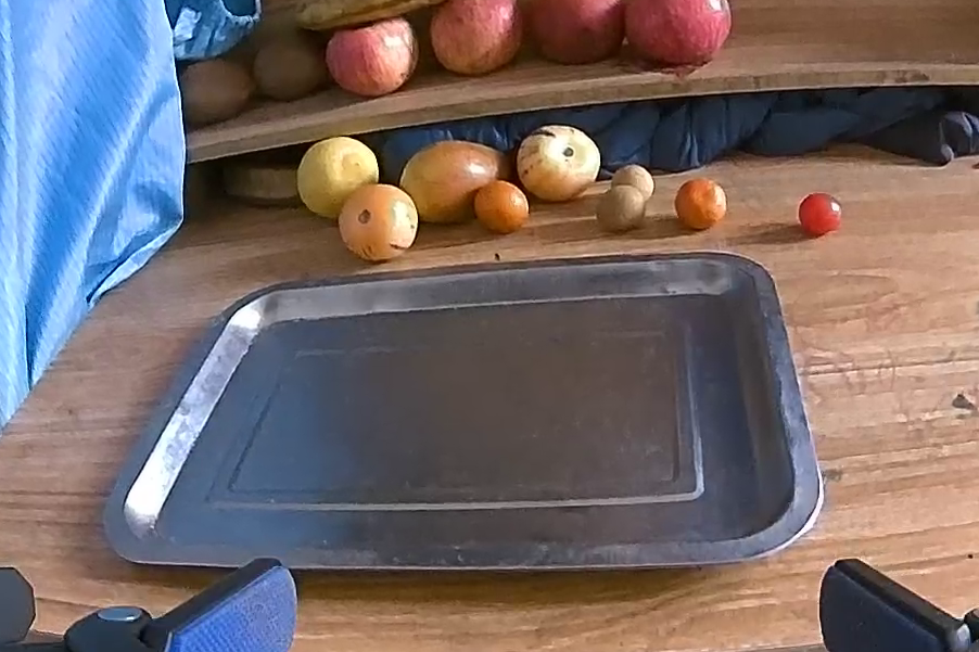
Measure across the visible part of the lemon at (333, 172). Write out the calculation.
Physical size ≈ 5.5 cm
Edge pixels: (302, 201), (365, 145)
Size in pixels = √((365 - 302)² + (201 - 145)²) = 84 px
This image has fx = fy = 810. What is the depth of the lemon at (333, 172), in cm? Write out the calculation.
Distance from the camera = focal length × physical size / size in pixels = 810 × 5.5 / 84 = 53.0 cm
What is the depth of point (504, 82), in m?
0.512
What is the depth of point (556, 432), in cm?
34.2
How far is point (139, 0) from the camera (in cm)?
47.1
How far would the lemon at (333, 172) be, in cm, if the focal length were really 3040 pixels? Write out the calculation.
Distance from the camera = focal length × physical size / size in pixels = 3040 × 5.5 / 84 = 199.0 cm
